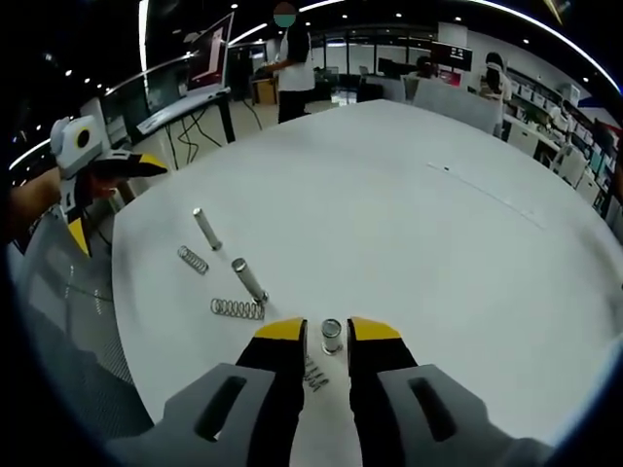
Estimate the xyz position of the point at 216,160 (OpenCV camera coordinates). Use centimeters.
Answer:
(-24.7, -17.2, 43.3)

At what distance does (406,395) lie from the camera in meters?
0.04

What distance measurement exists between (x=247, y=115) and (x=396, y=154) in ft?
13.70

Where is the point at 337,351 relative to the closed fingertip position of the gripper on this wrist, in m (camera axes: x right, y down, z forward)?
(0.011, 0.036, 0.022)

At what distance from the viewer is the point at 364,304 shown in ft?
0.58

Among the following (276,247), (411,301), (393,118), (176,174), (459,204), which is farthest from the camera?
(393,118)

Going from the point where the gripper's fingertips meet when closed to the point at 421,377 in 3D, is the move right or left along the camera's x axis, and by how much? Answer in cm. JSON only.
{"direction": "right", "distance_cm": 3.1}

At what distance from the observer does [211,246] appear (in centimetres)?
22.9

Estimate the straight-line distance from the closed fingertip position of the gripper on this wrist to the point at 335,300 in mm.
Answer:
58

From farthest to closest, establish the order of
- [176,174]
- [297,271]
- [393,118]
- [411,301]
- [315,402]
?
[393,118], [176,174], [297,271], [411,301], [315,402]

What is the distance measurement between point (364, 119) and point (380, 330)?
0.67 metres

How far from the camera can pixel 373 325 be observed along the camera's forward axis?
0.10 m

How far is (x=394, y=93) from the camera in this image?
346.4 cm

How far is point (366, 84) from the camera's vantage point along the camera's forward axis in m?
3.70

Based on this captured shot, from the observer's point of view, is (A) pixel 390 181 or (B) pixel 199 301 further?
(A) pixel 390 181

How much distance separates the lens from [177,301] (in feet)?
0.59

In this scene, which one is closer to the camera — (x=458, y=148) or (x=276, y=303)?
(x=276, y=303)

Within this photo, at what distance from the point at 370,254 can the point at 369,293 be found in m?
0.05

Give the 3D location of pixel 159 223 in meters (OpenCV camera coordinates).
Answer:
(-0.280, -0.015, 0.281)

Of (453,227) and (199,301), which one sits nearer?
(199,301)

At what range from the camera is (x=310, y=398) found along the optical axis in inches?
4.71

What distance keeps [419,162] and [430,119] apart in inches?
20.09

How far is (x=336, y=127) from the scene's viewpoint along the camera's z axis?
529mm

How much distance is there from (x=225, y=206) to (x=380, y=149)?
1.101 feet

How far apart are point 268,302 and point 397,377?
151 mm

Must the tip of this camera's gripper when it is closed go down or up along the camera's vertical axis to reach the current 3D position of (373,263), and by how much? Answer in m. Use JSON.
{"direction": "up", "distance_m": 0.029}

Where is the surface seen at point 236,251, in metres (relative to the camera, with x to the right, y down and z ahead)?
(-0.098, 0.023, 0.229)
